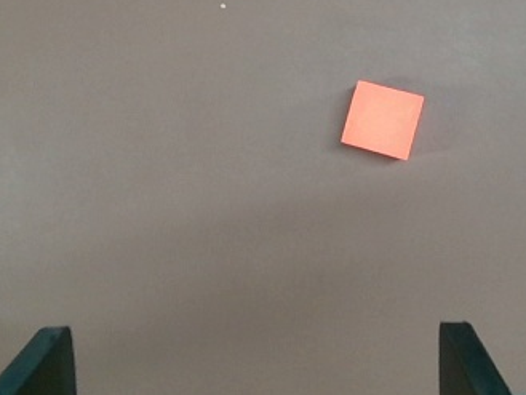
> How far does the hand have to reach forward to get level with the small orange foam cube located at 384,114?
40.0 centimeters or so.
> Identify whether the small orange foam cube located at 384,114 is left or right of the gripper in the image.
Right!
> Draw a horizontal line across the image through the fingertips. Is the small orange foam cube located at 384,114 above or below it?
In the image, the small orange foam cube located at 384,114 is above the fingertips.
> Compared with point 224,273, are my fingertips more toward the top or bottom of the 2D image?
The fingertips are nearer the bottom of the 2D image than point 224,273.
